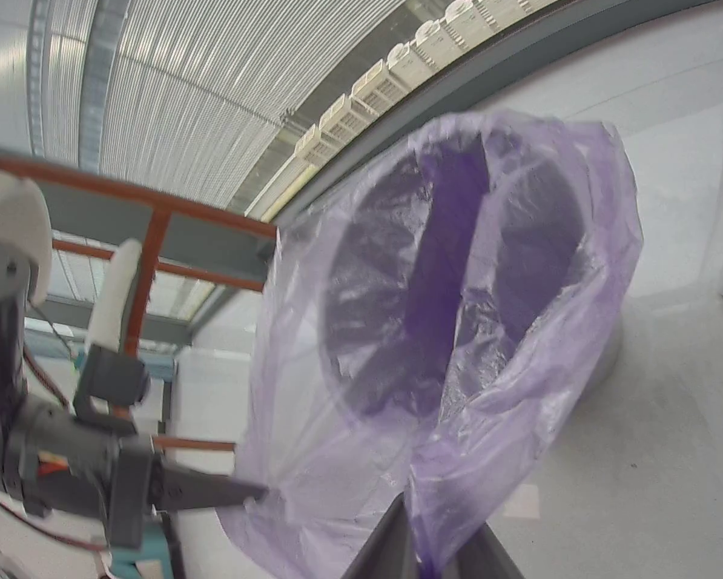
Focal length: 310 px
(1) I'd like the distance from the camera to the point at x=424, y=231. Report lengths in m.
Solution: 0.24 m
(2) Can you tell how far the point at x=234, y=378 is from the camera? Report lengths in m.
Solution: 1.19 m
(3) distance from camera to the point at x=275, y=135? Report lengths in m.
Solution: 0.75 m
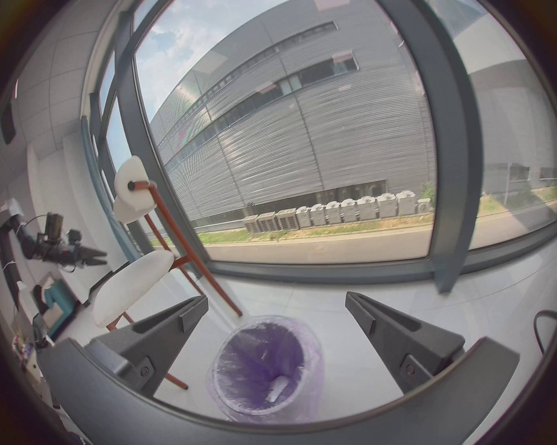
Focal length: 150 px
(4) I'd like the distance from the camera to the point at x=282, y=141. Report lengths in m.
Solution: 0.52 m
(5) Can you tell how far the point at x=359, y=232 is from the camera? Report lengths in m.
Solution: 0.57 m
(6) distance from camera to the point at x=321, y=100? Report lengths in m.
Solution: 0.40 m
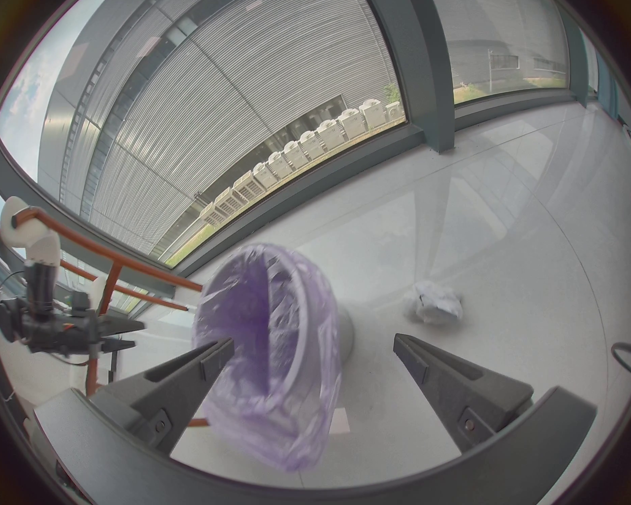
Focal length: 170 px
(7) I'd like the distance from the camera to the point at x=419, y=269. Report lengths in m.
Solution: 0.34 m
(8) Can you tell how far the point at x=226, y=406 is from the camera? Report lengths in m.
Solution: 0.15 m
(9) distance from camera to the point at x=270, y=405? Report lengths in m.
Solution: 0.14 m
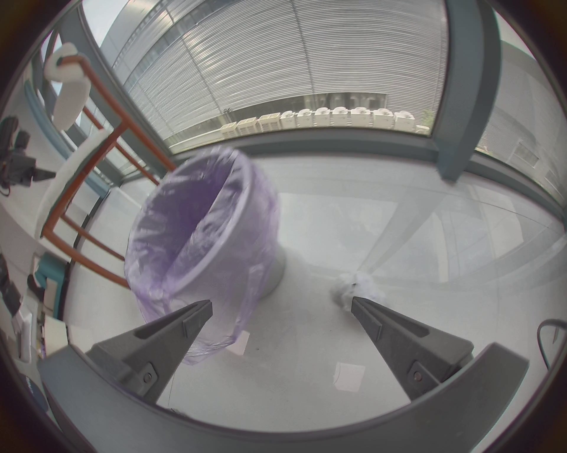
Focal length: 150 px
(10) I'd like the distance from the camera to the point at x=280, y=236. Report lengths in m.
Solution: 0.39 m
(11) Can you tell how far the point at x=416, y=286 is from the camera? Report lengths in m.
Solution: 0.24 m
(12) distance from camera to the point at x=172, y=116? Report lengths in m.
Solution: 0.58 m
